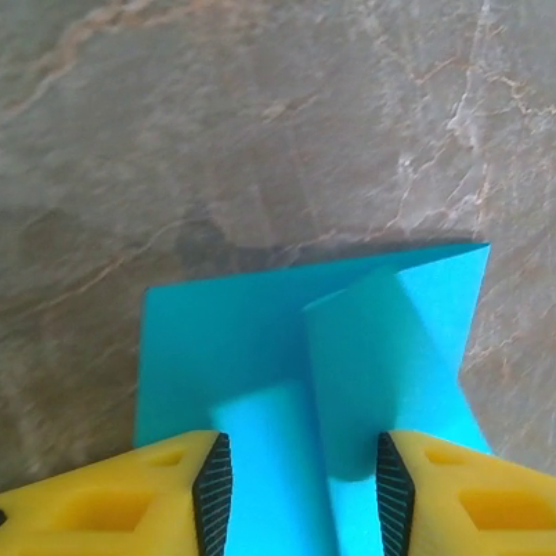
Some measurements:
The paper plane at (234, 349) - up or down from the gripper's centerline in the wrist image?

Up, in its own frame.

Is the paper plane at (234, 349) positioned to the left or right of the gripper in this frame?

The answer is left.

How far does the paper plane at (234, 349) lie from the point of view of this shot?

I'd say 0.088 meters.

